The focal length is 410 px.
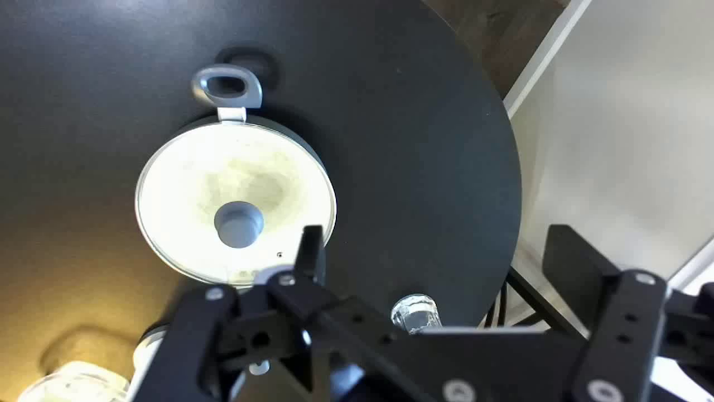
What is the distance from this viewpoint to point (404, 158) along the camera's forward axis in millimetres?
659

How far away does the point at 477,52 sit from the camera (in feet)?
4.27

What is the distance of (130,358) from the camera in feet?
2.55

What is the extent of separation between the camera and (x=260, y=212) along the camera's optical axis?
656 mm

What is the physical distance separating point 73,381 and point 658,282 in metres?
0.86

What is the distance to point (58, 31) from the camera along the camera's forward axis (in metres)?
0.50

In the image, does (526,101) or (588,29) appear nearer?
(588,29)

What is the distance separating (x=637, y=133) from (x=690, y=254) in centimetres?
30.0

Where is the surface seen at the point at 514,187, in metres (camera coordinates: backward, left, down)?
(-0.722, -0.274, -0.027)

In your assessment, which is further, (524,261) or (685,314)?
(524,261)

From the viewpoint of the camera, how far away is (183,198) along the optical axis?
2.046ft

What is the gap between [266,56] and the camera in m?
0.55

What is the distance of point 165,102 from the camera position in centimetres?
55.9

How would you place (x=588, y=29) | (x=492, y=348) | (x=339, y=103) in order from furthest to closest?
(x=588, y=29) → (x=339, y=103) → (x=492, y=348)

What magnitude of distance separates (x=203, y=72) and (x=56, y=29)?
0.647 feet

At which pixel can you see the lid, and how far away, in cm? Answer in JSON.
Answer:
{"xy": [240, 168], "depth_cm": 61.8}

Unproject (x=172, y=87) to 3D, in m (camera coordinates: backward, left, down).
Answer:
(-0.551, 0.252, -0.155)

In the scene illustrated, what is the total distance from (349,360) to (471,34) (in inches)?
53.35
